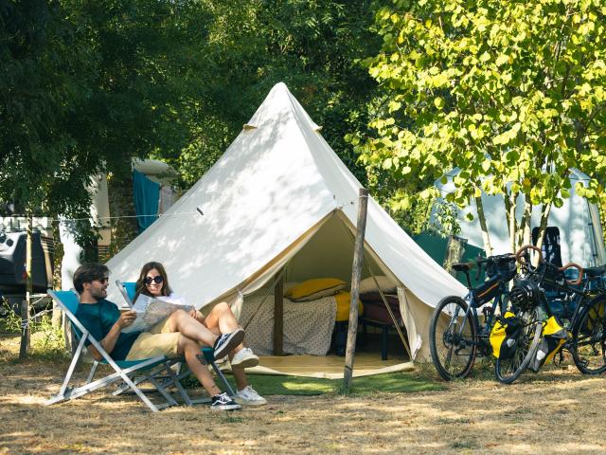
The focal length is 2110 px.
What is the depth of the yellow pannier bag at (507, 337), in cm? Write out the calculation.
Edge pixels: (514, 313), (493, 356)
Real size ≈ 35.0 cm
Size in the image = √((514 - 493)² + (356 - 313)²) = 48 px
Depth = focal length × real size / size in the image = 2110 × 35.0 / 48 = 1538.5 cm
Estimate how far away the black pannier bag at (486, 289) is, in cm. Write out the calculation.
Edge pixels: (473, 301), (501, 280)
Real size ≈ 26.1 cm
Size in the image = √((501 - 473)² + (301 - 280)²) = 35 px
Depth = focal length × real size / size in the image = 2110 × 26.1 / 35 = 1573.5 cm
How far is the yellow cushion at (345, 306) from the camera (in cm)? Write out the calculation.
Edge pixels: (346, 291), (346, 321)
Real size ≈ 27.8 cm
Size in the image = 321 - 291 = 30 px
Depth = focal length × real size / size in the image = 2110 × 27.8 / 30 = 1955.3 cm
